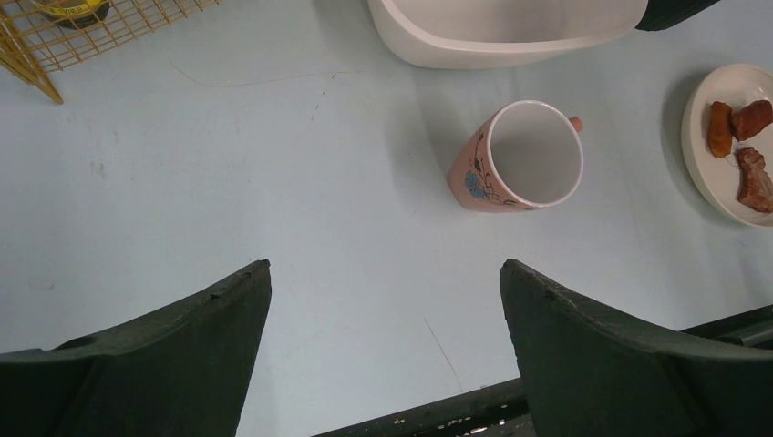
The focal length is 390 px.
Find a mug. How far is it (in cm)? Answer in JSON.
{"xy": [516, 170], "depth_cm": 36.0}
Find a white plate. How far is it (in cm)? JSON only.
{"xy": [739, 84], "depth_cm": 47.7}
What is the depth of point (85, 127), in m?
0.30
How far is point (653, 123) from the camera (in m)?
0.45
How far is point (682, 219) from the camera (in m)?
0.45
